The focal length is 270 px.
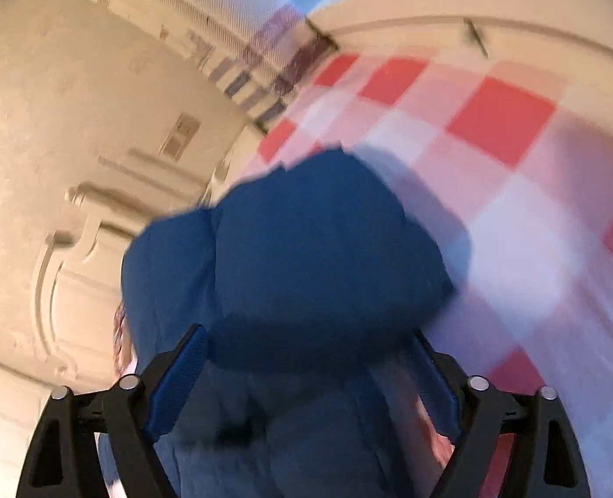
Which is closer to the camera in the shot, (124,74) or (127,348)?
(124,74)

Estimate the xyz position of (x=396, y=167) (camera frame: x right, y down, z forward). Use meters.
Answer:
(0.058, -0.053, 0.165)

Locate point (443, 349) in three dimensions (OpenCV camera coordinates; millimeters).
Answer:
(62, 45, 105)

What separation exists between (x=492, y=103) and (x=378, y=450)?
7.91 inches

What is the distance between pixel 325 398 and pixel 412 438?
0.05 m

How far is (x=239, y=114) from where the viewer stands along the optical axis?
92.4cm

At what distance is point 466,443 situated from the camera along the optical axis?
0.148ft

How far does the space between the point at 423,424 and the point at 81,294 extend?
1.53 meters

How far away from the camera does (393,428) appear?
10.4cm

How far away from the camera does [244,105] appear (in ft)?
2.20

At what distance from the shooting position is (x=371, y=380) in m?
0.12

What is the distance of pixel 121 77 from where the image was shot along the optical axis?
65.8 cm

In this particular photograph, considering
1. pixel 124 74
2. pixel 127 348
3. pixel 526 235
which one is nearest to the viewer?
pixel 526 235

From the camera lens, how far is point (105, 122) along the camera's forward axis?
72.6 cm

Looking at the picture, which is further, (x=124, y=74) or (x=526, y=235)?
(x=124, y=74)

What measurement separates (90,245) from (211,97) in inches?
32.05

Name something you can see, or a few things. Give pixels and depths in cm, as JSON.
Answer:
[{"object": "jacket", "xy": [315, 247], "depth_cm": 13.2}]

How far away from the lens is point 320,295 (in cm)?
11.8
